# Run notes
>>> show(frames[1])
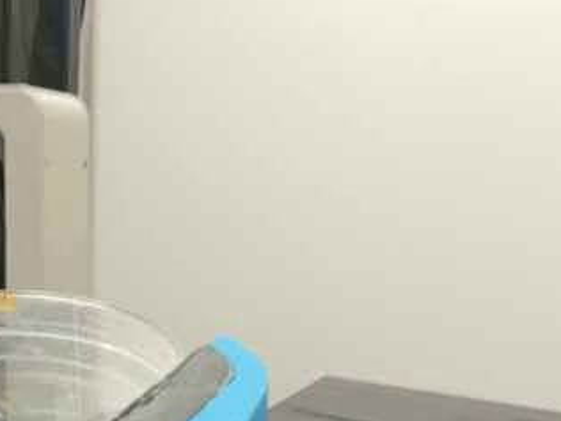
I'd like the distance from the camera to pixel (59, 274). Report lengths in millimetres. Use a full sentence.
Pixel (59, 274) is at a depth of 396 mm.
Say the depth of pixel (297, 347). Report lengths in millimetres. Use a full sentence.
Looking through the camera, pixel (297, 347) is about 1183 mm away.
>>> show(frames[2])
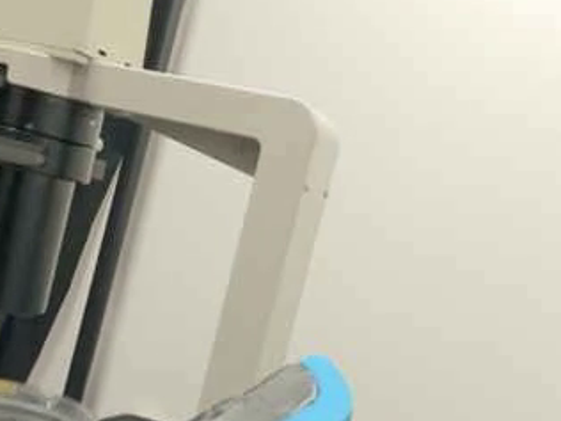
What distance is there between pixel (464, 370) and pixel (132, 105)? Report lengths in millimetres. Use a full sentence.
The distance from pixel (464, 370) to pixel (132, 105) is 821 mm.
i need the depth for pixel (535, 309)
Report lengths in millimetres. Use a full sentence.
From the viewpoint of this photo, pixel (535, 309) is 1066 mm away.
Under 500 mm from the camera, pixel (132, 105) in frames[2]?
yes
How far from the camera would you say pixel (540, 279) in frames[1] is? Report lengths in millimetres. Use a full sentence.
By my estimate, pixel (540, 279) in frames[1] is 1064 mm from the camera.
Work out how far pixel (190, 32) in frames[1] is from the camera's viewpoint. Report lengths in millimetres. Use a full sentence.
In camera coordinates, pixel (190, 32) in frames[1] has a depth of 1247 mm.
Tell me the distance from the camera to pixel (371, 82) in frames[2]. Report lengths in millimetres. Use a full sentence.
The distance from the camera to pixel (371, 82) in frames[2] is 1171 mm.
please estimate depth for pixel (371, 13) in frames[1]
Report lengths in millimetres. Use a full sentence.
The camera is separated from pixel (371, 13) in frames[1] by 1146 mm.
